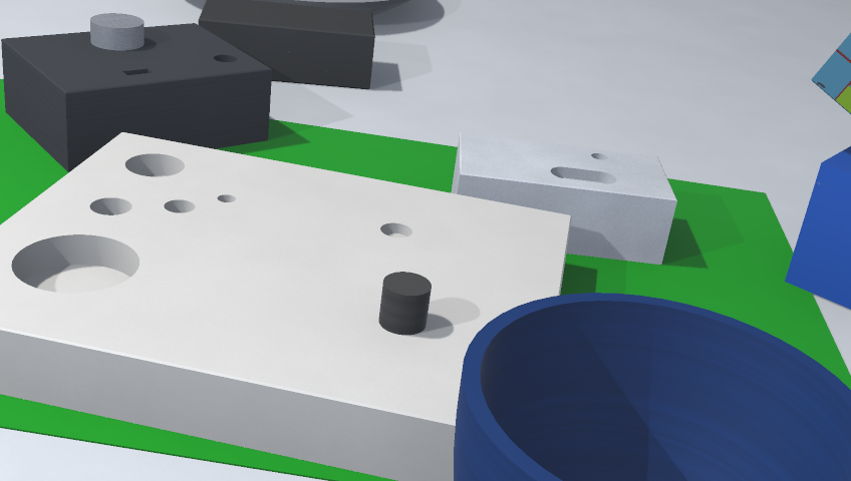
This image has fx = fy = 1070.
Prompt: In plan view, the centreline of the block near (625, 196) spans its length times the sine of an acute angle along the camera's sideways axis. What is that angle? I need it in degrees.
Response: 88

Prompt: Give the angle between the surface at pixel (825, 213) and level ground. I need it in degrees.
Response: 90

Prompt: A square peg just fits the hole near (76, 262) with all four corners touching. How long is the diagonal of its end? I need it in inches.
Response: 1.3

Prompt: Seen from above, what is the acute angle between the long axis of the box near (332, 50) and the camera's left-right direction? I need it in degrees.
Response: 4

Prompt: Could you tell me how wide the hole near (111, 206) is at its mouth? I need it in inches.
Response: 0.5

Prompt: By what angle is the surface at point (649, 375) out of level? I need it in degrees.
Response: 85

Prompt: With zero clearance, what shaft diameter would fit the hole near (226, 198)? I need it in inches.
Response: 0.2

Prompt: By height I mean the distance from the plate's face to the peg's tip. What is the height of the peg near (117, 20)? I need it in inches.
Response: 0.4

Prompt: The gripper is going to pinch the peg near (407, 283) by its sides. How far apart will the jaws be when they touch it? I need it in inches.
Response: 0.5

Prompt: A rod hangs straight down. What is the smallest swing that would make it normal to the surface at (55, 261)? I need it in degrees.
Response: 89

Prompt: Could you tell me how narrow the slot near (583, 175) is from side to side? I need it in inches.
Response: 0.4

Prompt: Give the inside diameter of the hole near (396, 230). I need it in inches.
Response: 0.4

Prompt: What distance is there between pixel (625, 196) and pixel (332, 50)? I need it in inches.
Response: 7.5

